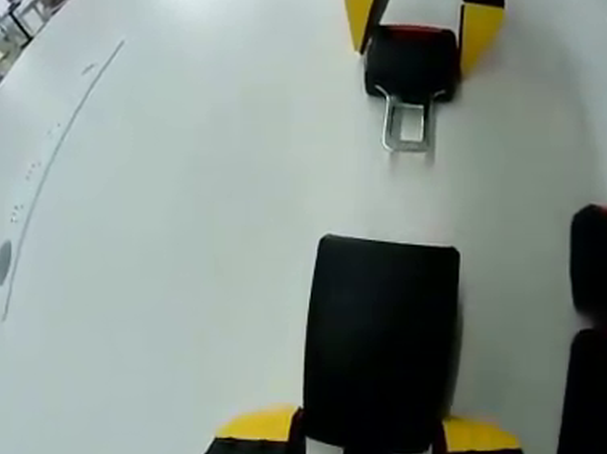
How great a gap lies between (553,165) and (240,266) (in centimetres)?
16.2

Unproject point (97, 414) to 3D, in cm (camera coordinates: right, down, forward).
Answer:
(-12.3, 10.0, 14.6)

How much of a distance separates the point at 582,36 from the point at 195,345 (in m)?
0.330

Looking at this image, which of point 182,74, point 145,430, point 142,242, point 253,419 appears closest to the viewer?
point 253,419

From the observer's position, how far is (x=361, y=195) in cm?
15.3

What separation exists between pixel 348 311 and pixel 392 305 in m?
0.014

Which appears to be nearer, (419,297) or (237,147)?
(419,297)

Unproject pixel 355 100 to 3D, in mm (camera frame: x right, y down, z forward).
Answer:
(26, -69, 176)

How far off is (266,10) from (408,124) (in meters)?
0.169

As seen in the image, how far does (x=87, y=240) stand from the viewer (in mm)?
190

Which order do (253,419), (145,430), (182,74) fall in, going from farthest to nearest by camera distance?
1. (182,74)
2. (145,430)
3. (253,419)

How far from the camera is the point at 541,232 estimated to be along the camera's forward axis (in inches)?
4.95

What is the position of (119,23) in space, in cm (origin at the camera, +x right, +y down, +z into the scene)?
(-23.6, -24.8, 31.8)

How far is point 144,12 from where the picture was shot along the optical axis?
309 mm

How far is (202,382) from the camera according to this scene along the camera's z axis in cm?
13.9

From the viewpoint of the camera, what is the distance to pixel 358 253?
111 mm

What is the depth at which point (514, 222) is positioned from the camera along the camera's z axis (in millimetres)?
131

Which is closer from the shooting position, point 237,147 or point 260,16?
point 237,147

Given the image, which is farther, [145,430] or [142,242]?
[142,242]

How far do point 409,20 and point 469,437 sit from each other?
239 mm

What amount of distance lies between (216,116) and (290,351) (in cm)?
14.2

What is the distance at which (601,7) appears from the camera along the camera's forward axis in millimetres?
176

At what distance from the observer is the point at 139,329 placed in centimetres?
15.7
